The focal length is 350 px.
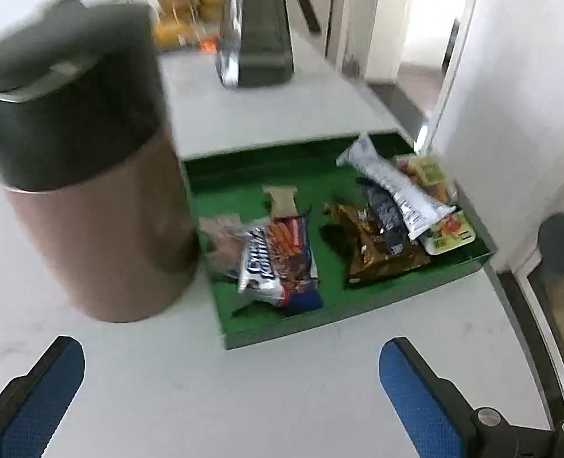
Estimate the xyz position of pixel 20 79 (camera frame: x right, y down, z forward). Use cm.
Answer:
(-11.0, -6.7, 11.1)

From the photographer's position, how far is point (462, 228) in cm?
36.1

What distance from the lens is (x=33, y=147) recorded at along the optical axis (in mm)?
140

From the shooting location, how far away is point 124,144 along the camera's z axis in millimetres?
172

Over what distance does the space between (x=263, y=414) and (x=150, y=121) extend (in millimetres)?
226

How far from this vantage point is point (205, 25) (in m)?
0.740

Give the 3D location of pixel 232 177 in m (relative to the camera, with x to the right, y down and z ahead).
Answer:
(-0.057, -0.061, 0.409)

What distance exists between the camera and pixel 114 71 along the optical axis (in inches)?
5.64

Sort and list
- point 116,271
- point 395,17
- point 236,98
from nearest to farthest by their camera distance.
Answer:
point 116,271, point 236,98, point 395,17

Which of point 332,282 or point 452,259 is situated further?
point 452,259

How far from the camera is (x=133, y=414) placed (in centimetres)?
23.2

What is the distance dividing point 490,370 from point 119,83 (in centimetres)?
38.4

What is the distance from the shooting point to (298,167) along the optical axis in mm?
433

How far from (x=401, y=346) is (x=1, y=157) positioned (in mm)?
204

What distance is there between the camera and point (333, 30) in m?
2.180

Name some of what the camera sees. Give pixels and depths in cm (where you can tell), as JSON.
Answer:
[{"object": "long white packet", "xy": [399, 190], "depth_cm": 32.3}, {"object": "dark glass pitcher", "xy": [255, 18]}, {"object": "dark lid", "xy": [89, 173], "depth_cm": 16.6}, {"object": "green tray", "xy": [226, 173], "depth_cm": 40.9}, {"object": "brown packet", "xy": [369, 247], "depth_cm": 32.8}]

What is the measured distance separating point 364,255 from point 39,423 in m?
0.300

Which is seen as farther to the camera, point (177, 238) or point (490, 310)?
point (490, 310)
